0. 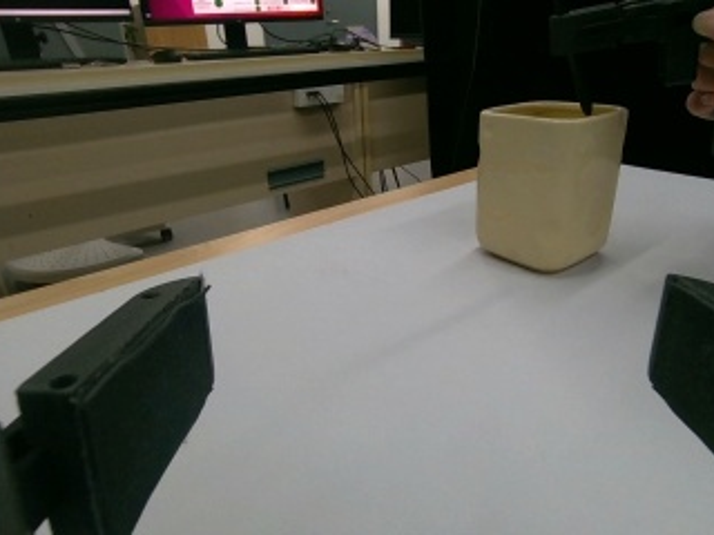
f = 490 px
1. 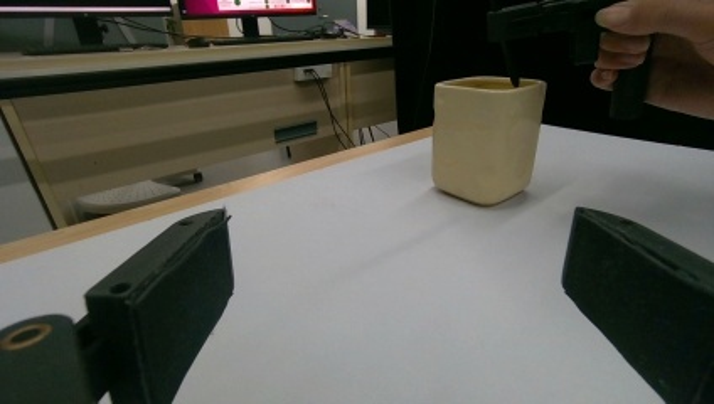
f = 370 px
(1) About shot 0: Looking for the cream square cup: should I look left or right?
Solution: Right
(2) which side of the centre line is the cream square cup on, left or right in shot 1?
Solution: Right
